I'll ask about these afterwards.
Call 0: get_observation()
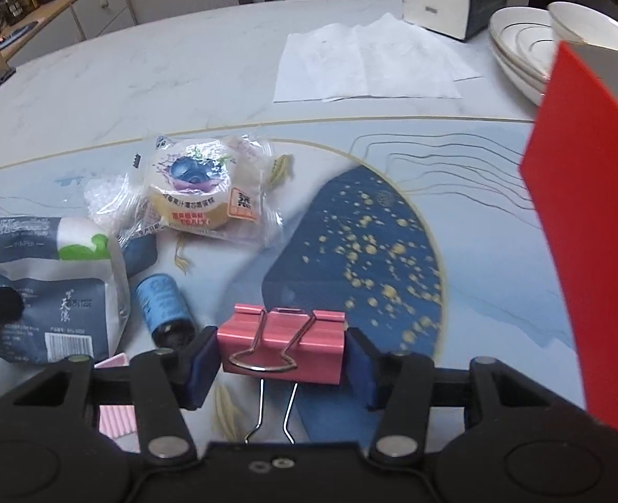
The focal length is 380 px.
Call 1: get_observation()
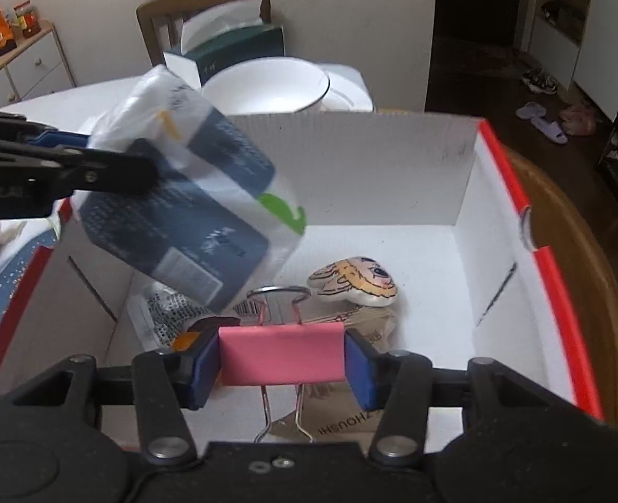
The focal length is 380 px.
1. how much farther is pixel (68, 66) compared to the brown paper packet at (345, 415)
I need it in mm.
916 millimeters
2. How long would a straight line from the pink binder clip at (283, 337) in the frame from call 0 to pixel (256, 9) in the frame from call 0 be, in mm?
489 millimeters
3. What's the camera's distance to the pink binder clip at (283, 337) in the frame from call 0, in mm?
133 millimeters
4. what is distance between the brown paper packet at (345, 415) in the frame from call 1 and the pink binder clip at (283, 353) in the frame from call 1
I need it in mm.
87 millimeters
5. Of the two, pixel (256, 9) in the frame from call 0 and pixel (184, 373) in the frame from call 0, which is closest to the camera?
pixel (184, 373) in the frame from call 0
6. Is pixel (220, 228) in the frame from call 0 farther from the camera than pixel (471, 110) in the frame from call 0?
nope
